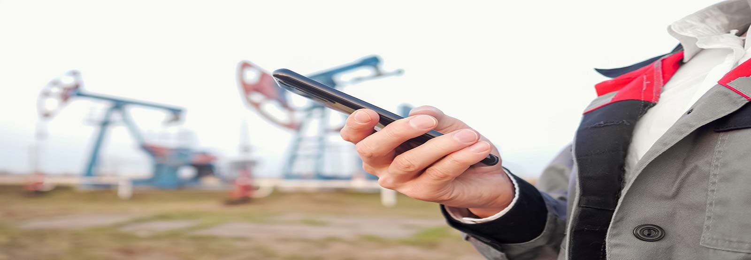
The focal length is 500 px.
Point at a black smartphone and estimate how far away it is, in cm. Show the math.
Pixel: (347, 102)
Opposite edges: (272, 73), (495, 163)
Span in pixels = √((495 - 272)² + (163 - 73)²) = 240 px
Actual span ≈ 15.0 cm
Depth = focal length · actual span / span in pixels = 500 · 15.0 / 240 = 31.2 cm
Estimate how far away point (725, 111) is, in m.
0.313
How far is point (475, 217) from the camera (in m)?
0.423
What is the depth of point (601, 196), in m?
0.373
